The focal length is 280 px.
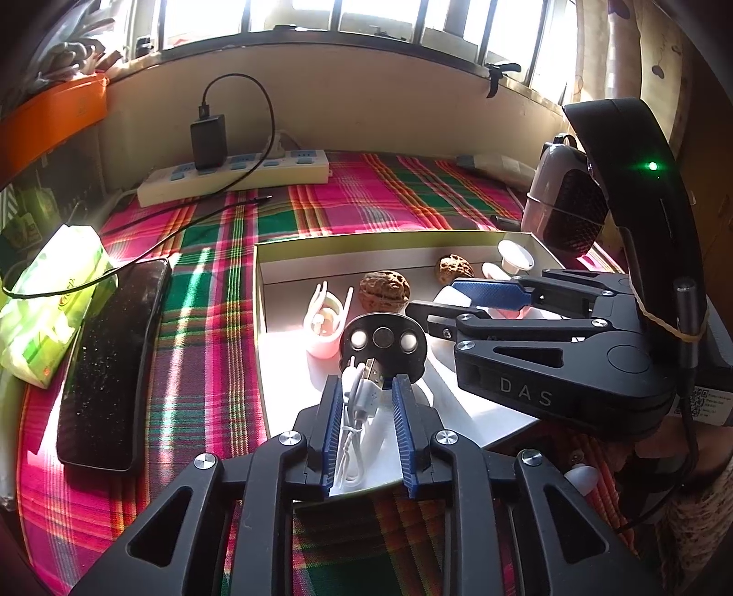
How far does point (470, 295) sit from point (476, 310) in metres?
0.044

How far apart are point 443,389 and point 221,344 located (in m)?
0.134

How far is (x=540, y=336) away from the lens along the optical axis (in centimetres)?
9.6

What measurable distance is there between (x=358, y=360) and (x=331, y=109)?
0.420 meters

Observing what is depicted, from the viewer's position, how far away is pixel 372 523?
0.333 ft

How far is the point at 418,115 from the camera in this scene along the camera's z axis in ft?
1.339

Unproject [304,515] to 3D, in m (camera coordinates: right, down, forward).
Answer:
(-0.028, 0.091, 0.100)

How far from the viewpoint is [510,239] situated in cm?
23.0

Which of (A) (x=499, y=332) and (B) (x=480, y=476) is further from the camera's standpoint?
(A) (x=499, y=332)

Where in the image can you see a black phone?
(115,362)

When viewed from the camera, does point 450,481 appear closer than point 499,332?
Yes

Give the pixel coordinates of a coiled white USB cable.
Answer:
(362, 404)

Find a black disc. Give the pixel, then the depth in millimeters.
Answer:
(383,342), 144 millimeters

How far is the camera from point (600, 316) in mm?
87

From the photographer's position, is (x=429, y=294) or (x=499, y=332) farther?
(x=429, y=294)

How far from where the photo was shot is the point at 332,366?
0.154m

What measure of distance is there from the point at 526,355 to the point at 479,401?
7.5 centimetres

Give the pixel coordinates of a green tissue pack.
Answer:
(51, 303)

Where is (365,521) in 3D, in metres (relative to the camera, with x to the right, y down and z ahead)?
(0.000, 0.095, 0.102)

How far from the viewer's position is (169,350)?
145 mm

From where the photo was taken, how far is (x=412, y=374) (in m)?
0.143
